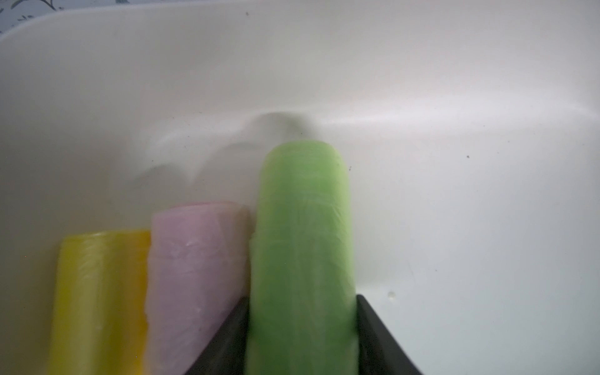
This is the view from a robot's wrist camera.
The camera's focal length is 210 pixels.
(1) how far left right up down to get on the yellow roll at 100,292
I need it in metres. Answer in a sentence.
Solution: The offset is 0.088 metres left and 0.008 metres up.
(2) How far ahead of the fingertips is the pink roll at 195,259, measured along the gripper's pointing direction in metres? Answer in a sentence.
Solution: It's 0.006 metres.
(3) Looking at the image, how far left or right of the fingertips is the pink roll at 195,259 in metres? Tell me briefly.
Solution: Close to 0.045 metres left.
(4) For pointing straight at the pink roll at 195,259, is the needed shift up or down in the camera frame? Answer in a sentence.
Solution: Move the hand up.
